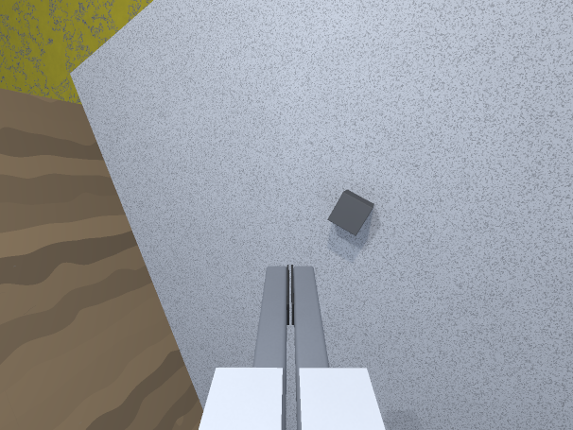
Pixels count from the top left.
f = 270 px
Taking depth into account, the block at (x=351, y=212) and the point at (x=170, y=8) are 407 mm apart.
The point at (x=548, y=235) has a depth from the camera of 305 mm.
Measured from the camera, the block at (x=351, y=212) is 332 mm away.
